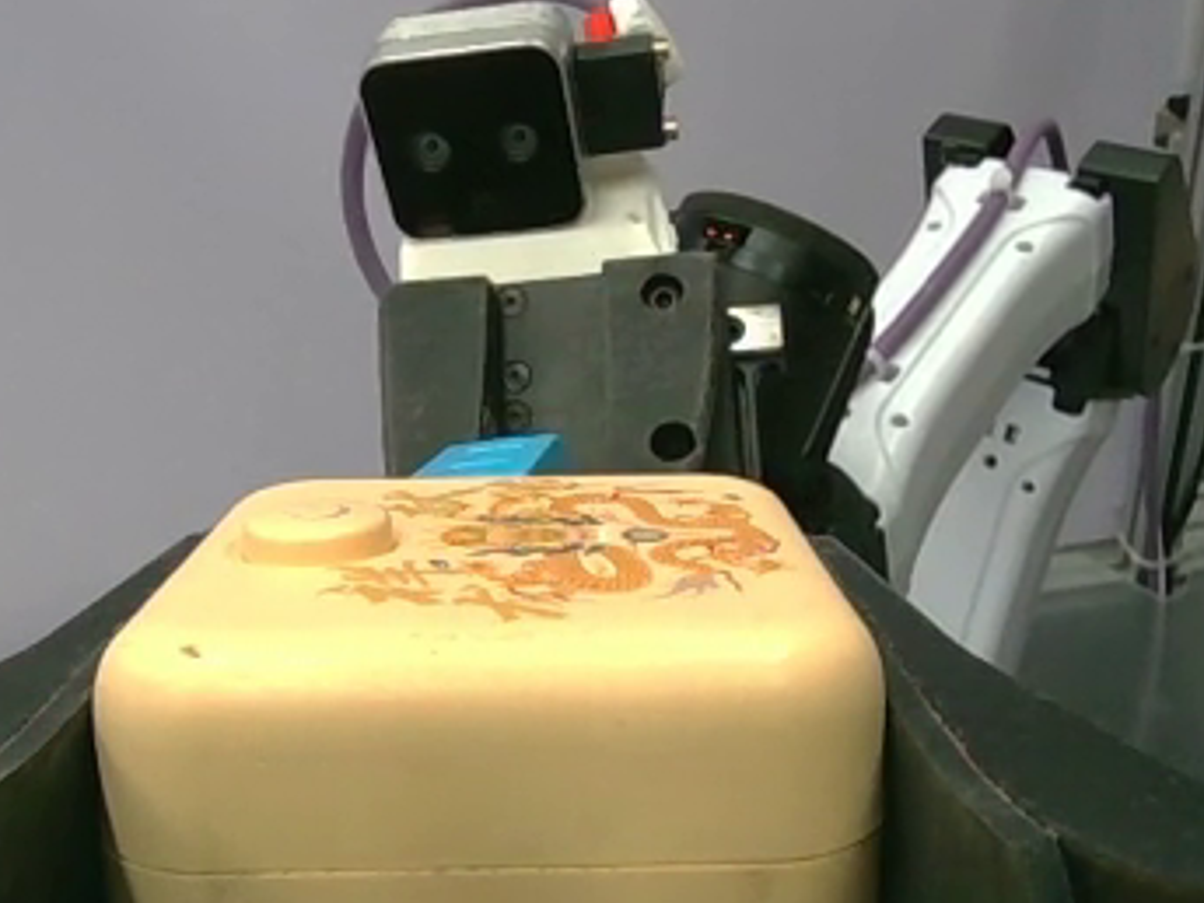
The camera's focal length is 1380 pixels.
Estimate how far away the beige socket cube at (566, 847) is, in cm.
9.3
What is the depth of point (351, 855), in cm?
9.0
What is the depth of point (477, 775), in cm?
9.0
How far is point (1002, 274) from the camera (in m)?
0.466
